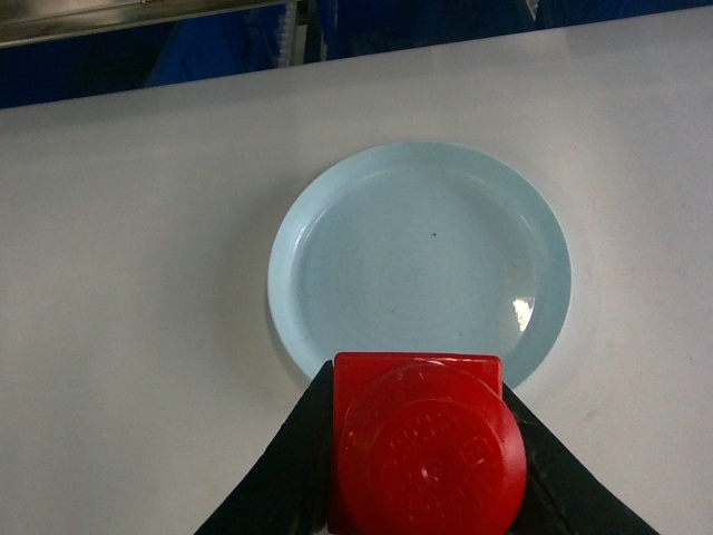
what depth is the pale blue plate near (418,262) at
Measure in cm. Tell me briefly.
Looking through the camera, the pale blue plate near (418,262) is about 29.1 centimeters away.
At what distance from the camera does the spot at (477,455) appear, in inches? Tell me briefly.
The distance between the lens and the spot at (477,455) is 2.4 inches.
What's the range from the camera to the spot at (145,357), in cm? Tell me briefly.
The estimated depth of the spot at (145,357) from the camera is 28.9 centimeters.
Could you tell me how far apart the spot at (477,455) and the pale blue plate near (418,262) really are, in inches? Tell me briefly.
From the spot at (477,455) to the pale blue plate near (418,262) it is 9.2 inches.
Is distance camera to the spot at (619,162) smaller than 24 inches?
Yes
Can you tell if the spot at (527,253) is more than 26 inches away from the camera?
No
